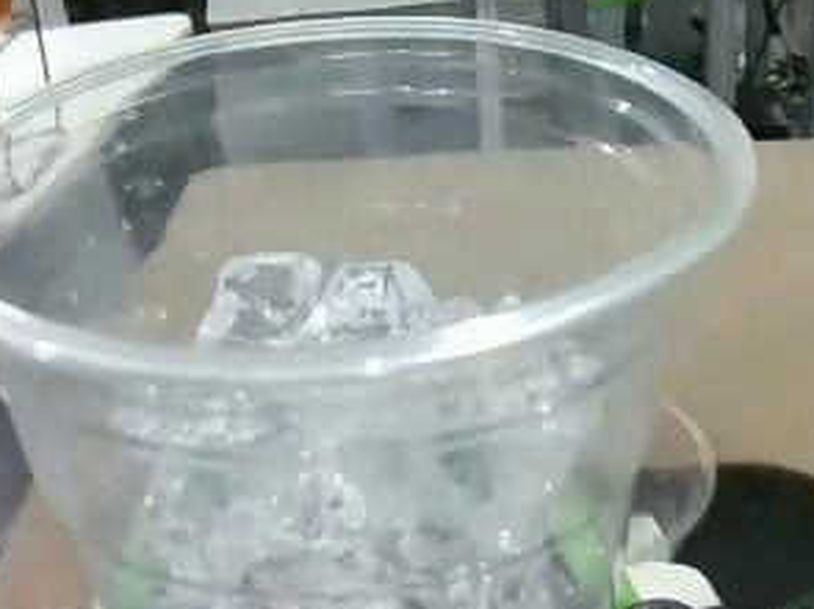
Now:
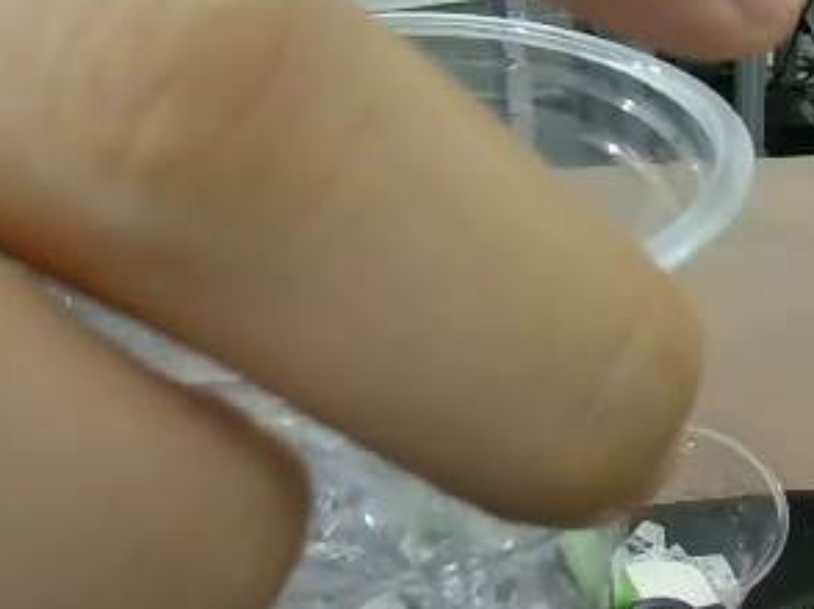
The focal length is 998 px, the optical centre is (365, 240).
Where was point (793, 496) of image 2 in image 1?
[731, 465]
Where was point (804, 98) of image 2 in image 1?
[774, 100]
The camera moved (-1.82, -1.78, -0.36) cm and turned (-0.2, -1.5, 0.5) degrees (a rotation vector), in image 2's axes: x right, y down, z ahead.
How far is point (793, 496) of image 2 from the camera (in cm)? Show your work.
Same point in image 1: (731, 465)
Lens distortion: too large to triangulate
Depth ≈ 41.9 cm
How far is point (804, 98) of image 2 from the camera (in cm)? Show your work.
Same point in image 1: (774, 100)
Lens distortion: too large to triangulate
Depth ≈ 242.4 cm
